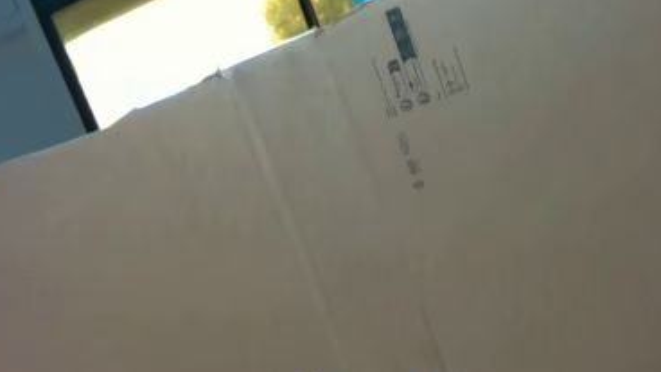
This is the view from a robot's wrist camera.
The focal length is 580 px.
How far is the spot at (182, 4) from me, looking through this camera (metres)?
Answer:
2.820 m
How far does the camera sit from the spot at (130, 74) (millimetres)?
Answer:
2937 mm
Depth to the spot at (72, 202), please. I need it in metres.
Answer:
0.907 m
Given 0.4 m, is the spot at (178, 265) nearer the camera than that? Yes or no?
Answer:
no
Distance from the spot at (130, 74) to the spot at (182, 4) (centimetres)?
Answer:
43.4 cm
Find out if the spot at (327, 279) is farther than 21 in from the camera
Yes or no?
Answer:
yes
